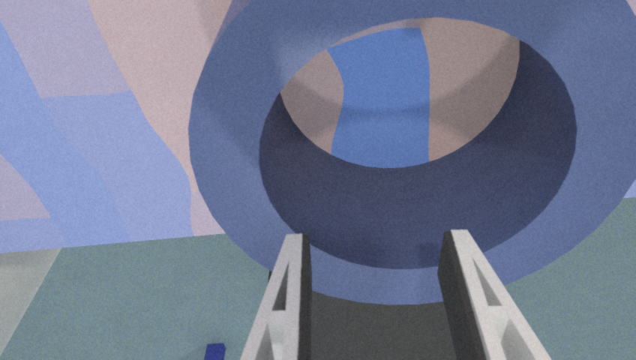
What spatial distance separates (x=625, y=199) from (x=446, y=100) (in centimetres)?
144.4

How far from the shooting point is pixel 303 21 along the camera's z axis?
0.102m

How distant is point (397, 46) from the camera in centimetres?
15.5

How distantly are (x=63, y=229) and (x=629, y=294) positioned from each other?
1.828 meters

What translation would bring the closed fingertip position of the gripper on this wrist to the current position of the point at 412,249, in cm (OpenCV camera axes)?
(1.5, 0.3, 3.3)

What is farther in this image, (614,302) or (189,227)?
(614,302)

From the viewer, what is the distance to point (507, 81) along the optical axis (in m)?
0.162

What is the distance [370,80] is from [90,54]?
89 millimetres

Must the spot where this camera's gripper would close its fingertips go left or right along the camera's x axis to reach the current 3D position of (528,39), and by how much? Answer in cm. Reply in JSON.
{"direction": "right", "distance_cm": 2.9}

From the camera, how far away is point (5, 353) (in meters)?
1.966

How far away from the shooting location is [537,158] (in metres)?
0.141

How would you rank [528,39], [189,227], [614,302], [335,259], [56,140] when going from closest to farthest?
[528,39]
[335,259]
[56,140]
[189,227]
[614,302]

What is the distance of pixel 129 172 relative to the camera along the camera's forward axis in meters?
0.191

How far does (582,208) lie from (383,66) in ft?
0.232

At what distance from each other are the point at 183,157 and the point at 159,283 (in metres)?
1.590

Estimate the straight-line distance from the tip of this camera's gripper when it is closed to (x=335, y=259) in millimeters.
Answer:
28

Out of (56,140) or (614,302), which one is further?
(614,302)

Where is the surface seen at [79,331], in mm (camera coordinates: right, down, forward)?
(-875, 556, 1855)

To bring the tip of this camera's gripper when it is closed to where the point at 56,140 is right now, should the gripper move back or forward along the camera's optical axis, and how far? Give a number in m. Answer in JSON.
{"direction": "forward", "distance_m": 0.061}

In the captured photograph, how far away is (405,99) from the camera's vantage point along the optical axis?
0.167m

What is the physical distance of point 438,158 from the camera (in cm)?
18.2

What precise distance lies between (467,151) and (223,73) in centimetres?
9.8

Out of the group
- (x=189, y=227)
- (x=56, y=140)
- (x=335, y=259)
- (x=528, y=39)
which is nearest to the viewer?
(x=528, y=39)

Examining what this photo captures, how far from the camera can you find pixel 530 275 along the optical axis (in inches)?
62.28

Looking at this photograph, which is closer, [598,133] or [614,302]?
[598,133]

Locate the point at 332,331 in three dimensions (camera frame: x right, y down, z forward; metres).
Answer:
(0.030, 0.306, 1.025)

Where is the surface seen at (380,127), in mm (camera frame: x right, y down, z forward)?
(22, -18, 174)
